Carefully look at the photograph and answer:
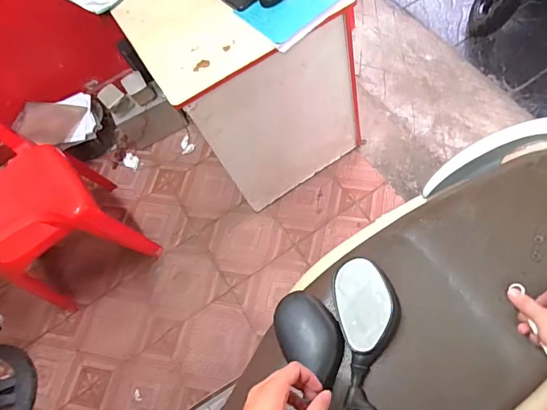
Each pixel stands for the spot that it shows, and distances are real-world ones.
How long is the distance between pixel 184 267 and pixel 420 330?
1210 mm

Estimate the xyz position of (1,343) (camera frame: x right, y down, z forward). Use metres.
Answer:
(-0.980, 0.501, 1.708)

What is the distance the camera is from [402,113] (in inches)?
69.32

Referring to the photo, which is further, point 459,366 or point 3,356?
point 3,356

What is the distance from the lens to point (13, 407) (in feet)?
5.237

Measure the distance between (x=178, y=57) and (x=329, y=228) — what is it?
2.739 ft

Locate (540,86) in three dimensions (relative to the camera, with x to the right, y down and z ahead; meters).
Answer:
(1.185, -0.527, 1.740)

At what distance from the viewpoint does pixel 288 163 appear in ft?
5.073

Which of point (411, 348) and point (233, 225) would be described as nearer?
point (411, 348)

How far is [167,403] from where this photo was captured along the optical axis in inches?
58.84

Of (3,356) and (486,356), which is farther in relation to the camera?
(3,356)

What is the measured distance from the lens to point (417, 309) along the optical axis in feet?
2.003

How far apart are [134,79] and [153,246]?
0.662 m

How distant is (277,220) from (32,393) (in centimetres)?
102.7

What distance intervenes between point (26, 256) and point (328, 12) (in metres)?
1.149

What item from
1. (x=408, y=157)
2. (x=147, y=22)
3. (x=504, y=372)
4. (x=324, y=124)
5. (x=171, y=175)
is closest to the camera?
(x=504, y=372)

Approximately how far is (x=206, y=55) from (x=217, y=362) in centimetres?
99.2

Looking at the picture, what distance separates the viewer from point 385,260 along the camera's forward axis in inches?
25.67

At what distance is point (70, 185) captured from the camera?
1509 mm

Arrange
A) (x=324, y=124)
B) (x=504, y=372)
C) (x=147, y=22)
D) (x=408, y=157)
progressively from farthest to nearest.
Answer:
(x=408, y=157) → (x=324, y=124) → (x=147, y=22) → (x=504, y=372)

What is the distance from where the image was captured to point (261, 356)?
797 mm

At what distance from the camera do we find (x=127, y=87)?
1719 millimetres

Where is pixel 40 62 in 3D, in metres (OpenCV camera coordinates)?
(-0.909, -0.567, 1.779)
